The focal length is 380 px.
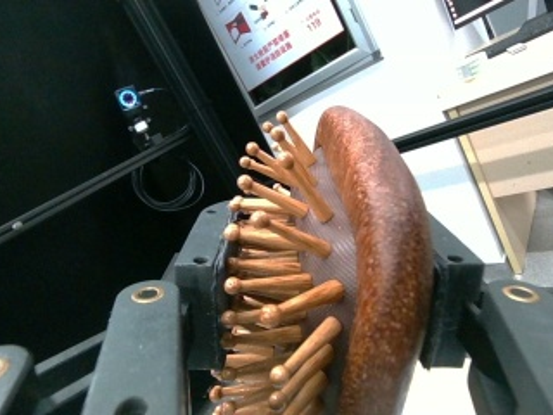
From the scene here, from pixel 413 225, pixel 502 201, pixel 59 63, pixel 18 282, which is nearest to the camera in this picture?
pixel 413 225

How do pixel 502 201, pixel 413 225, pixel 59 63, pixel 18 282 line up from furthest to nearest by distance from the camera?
1. pixel 502 201
2. pixel 59 63
3. pixel 18 282
4. pixel 413 225

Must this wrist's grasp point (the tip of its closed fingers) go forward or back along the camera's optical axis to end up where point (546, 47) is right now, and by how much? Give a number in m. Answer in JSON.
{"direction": "forward", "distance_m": 0.865}

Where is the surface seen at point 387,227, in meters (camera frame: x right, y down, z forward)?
(0.020, 0.004, 0.067)

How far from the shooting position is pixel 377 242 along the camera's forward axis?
0.218 ft

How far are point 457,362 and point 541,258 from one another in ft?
5.160

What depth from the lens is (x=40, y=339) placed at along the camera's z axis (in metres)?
1.081

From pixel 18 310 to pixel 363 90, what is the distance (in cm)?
126.3

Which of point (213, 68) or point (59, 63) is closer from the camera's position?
point (59, 63)

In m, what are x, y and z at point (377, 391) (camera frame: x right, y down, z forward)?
(0.017, 0.031, 0.064)

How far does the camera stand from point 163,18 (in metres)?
1.321

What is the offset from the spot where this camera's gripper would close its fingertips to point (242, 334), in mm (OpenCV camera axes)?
(-16, 21, -30)

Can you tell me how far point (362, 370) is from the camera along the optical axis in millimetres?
64

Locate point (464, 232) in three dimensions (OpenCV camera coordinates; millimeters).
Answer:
(684, 92, 1364)

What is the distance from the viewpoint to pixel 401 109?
1.248 metres

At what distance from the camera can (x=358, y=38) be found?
1.200 meters

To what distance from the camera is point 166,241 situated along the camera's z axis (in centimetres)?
139.9

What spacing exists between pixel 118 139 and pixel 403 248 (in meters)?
1.393

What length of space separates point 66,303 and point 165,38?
0.935m

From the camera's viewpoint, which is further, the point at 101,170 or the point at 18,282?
the point at 101,170

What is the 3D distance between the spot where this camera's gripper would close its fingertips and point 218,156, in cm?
135.7

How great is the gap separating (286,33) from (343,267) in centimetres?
140.7

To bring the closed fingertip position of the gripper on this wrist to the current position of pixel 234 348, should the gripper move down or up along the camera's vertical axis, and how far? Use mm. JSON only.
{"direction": "down", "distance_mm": 25}

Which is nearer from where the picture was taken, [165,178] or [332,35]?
[332,35]

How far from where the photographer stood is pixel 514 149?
1154 millimetres

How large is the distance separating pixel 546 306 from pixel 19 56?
1.426 m

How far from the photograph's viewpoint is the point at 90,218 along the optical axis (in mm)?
1224
